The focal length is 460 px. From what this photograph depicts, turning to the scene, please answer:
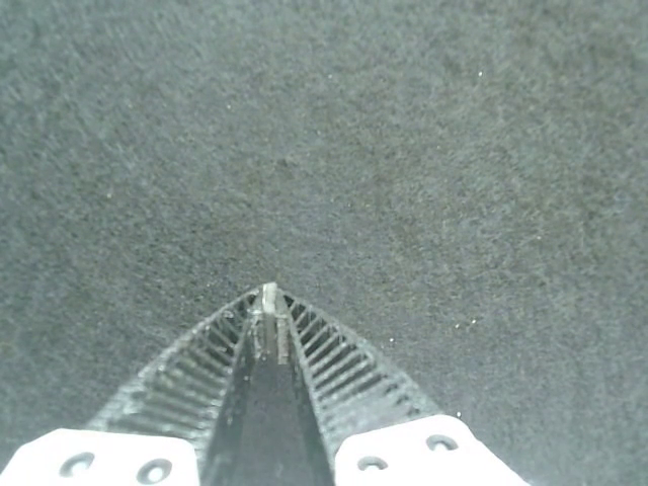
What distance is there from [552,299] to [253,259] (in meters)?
0.086

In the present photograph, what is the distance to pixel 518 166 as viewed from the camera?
132 millimetres

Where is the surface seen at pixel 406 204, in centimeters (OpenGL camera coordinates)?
(2.6, 0.9, -13.2)

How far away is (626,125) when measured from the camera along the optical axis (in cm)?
13.2

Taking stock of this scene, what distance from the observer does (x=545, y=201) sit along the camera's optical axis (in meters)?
0.132

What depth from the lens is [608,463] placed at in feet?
0.434

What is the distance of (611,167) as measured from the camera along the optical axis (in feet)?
0.434

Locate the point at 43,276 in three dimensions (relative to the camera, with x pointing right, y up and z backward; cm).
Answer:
(-7.7, -1.1, -13.1)

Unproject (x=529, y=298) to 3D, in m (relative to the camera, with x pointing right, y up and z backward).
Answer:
(0.061, -0.018, -0.132)

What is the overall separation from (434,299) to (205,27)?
0.101 metres

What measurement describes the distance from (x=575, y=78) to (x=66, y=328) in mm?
162

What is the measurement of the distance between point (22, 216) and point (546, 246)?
0.149 meters

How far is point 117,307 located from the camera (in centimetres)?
13.1

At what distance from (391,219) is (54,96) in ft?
0.334

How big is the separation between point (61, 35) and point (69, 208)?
0.049 meters

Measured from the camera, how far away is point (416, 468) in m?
0.070

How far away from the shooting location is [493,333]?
0.433 ft

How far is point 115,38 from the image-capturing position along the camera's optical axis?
131mm
